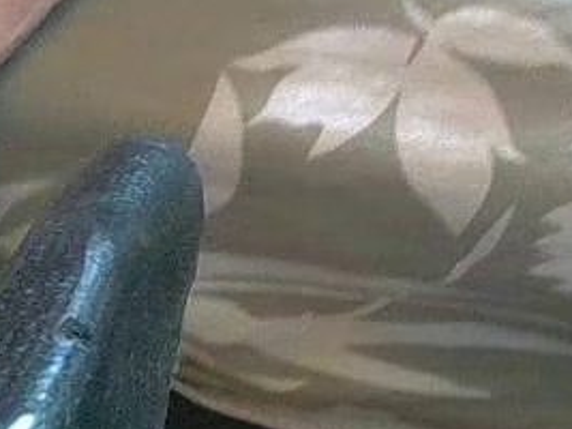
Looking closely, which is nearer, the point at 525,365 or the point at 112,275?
the point at 112,275

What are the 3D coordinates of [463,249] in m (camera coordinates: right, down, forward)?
(0.050, 0.010, 0.243)

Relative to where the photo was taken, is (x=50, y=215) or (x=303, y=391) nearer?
(x=50, y=215)

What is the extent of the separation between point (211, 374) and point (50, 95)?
12.7 cm

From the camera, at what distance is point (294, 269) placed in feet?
0.872

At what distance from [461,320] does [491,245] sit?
0.126 feet

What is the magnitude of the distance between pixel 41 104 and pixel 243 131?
57 mm

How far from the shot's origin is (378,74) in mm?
228

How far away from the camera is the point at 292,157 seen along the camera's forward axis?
23.5 centimetres

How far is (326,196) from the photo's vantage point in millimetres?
240

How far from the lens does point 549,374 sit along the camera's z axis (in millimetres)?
285

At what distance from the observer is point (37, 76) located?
24.0 centimetres

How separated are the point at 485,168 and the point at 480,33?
0.036 m

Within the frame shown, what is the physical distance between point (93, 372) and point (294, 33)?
6.94 inches

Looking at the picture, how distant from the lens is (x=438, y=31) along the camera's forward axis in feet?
0.738

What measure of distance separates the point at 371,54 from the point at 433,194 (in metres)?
0.041

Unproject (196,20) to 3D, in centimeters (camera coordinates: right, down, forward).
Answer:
(-2.4, -5.2, 23.3)

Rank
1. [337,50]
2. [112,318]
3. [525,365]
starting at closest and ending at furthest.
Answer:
[112,318] → [337,50] → [525,365]

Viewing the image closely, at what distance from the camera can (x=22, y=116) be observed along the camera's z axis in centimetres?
24.6

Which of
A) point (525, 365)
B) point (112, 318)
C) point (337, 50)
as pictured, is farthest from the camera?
point (525, 365)

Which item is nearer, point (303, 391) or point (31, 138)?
point (31, 138)

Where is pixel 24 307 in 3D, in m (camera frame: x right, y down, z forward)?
(-0.020, 0.007, 0.068)

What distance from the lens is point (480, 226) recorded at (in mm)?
235
